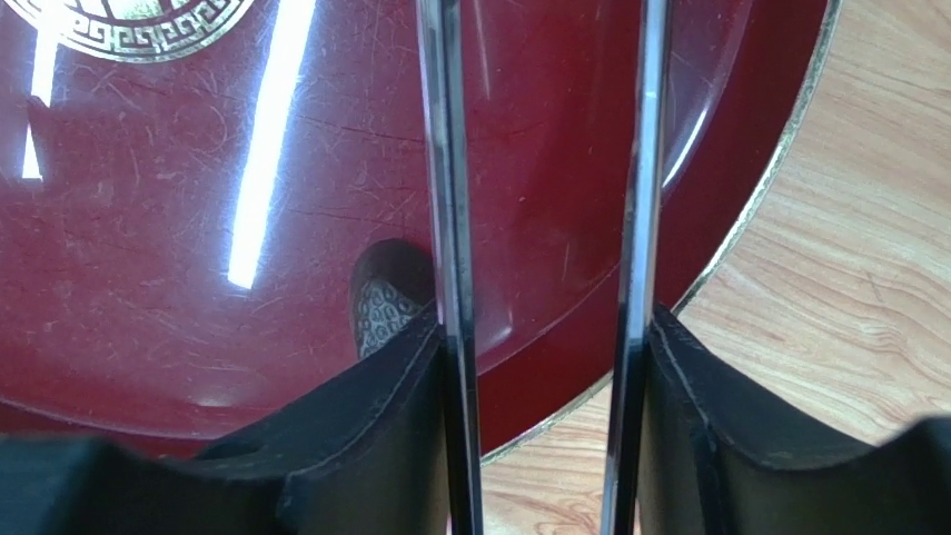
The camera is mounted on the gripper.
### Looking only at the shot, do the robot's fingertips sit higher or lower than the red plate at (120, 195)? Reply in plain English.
In the shot, the robot's fingertips appear lower than the red plate at (120, 195).

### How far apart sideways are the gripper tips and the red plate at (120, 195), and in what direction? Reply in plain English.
Maybe 4.1 inches to the left.

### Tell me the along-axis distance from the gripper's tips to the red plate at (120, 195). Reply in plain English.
Roughly 1.4 inches ahead of the tips.

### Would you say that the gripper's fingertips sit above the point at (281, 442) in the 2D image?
Yes.

